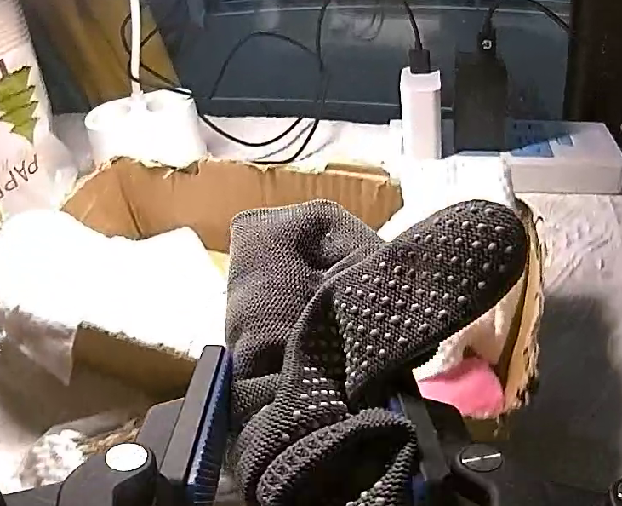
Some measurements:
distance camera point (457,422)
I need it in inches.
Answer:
3.7
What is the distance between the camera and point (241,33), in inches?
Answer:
20.7
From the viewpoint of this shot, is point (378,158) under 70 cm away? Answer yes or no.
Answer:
yes
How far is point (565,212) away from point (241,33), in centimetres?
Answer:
37.8
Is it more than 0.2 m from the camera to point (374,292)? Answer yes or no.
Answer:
no
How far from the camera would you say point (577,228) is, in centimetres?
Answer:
32.3
